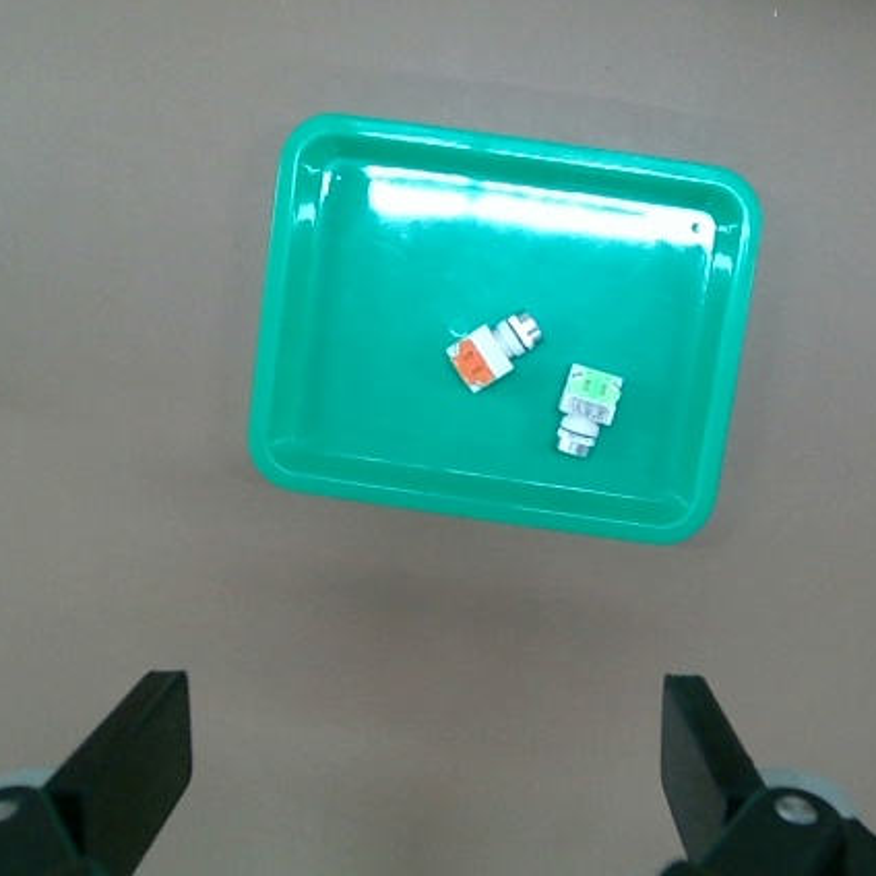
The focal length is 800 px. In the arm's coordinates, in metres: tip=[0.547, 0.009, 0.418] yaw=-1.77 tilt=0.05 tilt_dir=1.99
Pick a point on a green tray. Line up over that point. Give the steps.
Green tray: pixel (416, 234)
Spot straight below the gripper: (489, 406)
Offset right in the picture ≈ -0.051 m
Offset up in the picture ≈ 0.125 m
Picture right, in the arm's axes = (cos(yaw), sin(yaw)) = (cos(-1.77), sin(-1.77)) = (-0.198, -0.980)
Picture up, in the arm's axes = (-sin(yaw), cos(yaw)) = (0.980, -0.198)
Move = offset right × picture right + offset up × picture up = -0.051 × (-0.198, -0.980) + 0.125 × (0.980, -0.198) = (0.133, 0.025) m
New position = tip + move = (0.547, 0.009) + (0.133, 0.025) = (0.680, 0.034) m
Distance to move = √(0.133² + 0.025²) = 0.135 m
Lined up before moving (within 0.02 m)? 0.135 ≥ 0.02, so no
